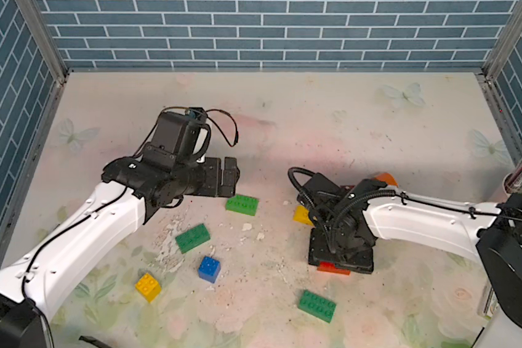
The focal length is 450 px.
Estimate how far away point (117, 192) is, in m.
0.556
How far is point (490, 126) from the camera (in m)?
1.146
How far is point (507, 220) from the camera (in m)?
0.516
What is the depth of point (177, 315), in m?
0.837
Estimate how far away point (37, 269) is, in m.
0.454
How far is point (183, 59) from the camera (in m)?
1.248
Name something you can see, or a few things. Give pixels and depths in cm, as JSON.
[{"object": "small yellow lego brick", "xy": [150, 288], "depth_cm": 83.3}, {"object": "small blue lego brick", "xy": [209, 268], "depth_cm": 85.6}]
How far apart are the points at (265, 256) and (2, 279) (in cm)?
55.2
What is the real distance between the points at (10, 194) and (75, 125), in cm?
20.9
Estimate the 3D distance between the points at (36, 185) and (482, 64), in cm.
119.8
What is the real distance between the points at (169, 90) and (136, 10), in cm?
22.1
